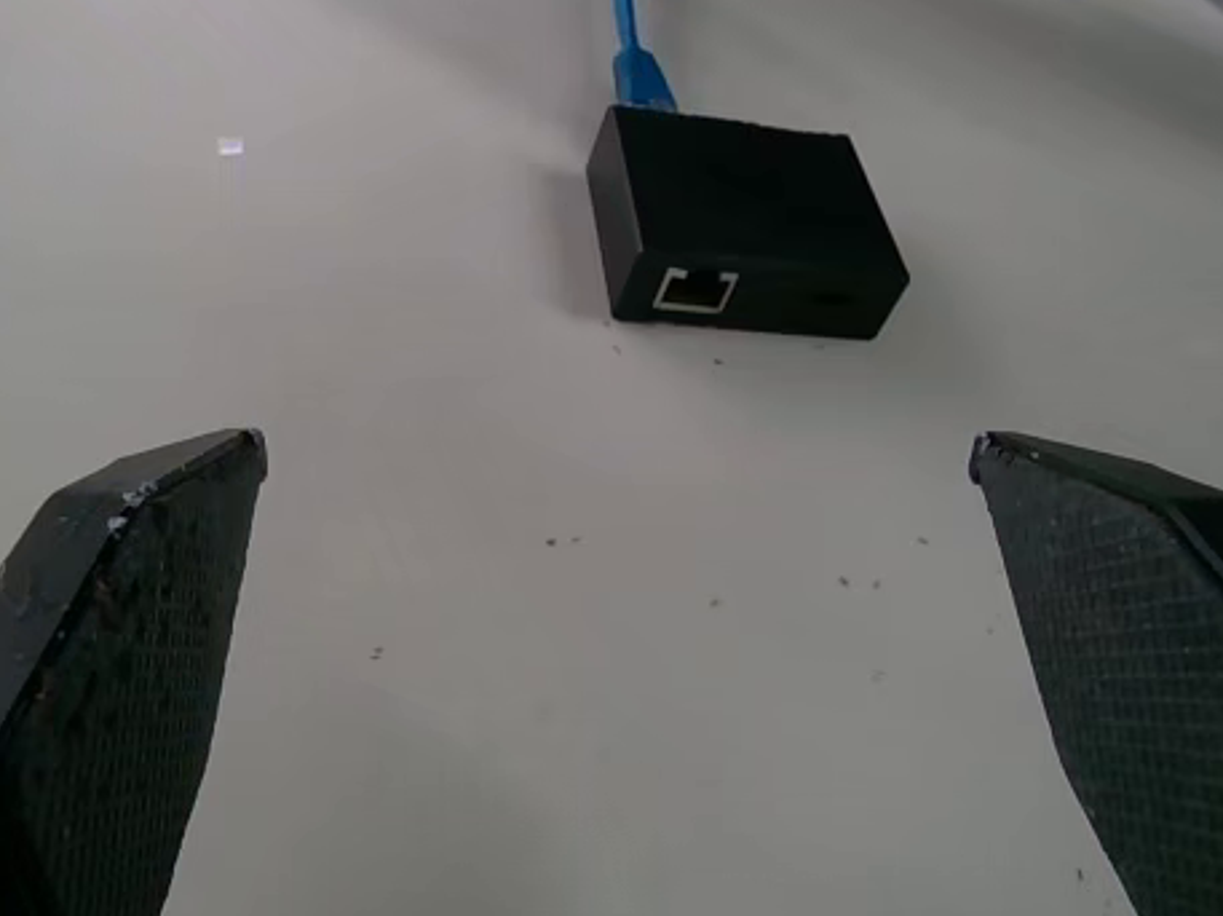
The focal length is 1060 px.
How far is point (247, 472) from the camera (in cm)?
9.1
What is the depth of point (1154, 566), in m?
0.074
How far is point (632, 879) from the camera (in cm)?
11.7
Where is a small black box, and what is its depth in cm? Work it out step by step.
Position in the image: (729, 223)
Endpoints: (594, 210), (890, 234)
Span in pixels = sqrt((890 - 594)^2 + (234 - 210)^2) = 297 px
Physical span: about 5.3 cm
Depth = focal length * physical span / span in pixels = 1060 * 5.3 / 297 = 18.9 cm
